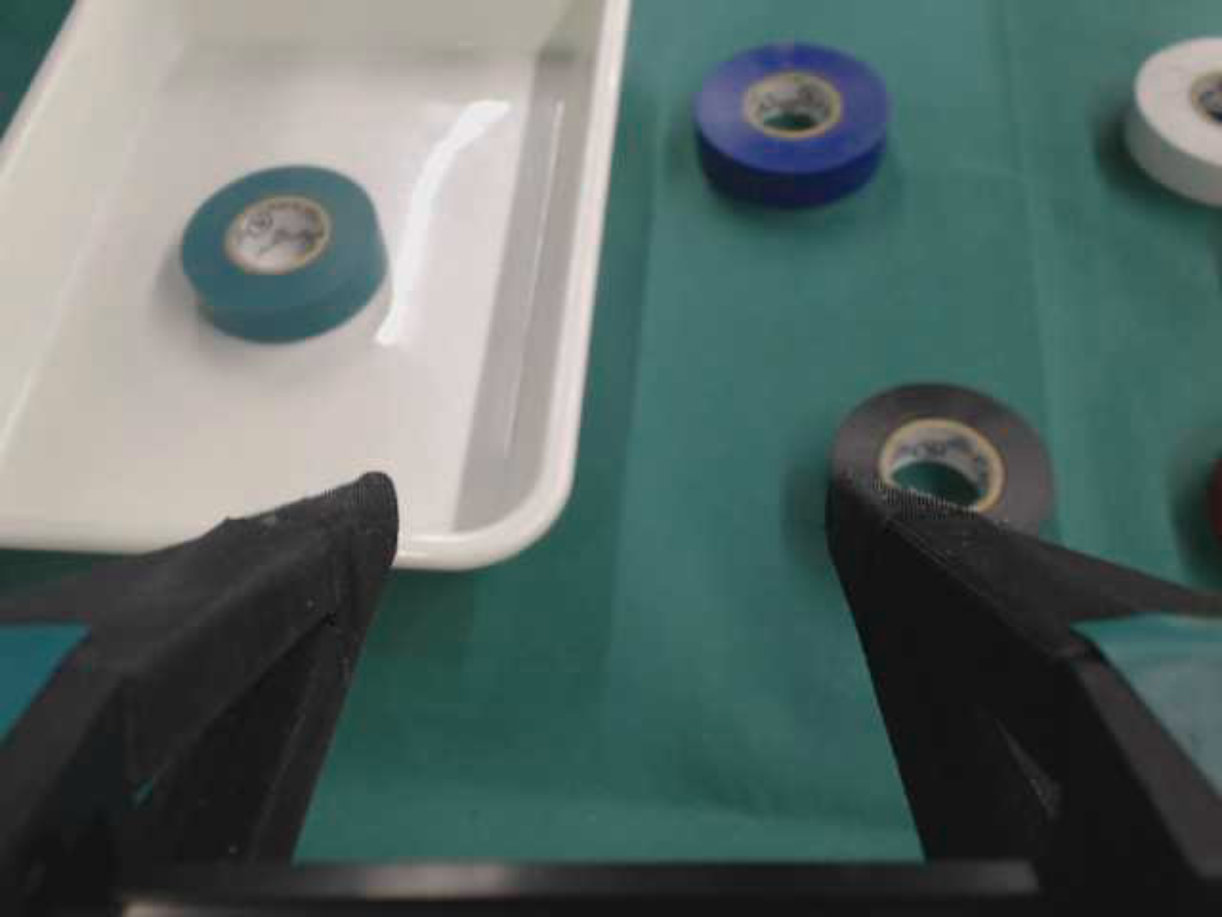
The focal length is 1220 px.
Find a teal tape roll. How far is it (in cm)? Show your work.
Location: (281, 249)
Endpoints: (190, 279), (378, 229)
Size in the image = √((378 - 190)² + (279 - 229)²) = 195 px
Physical size ≈ 6.8 cm
Depth = focal length · physical size / size in the image = 1220 · 6.8 / 195 = 42.5 cm
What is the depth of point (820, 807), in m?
0.332
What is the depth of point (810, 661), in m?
0.357
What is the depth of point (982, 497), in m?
0.371
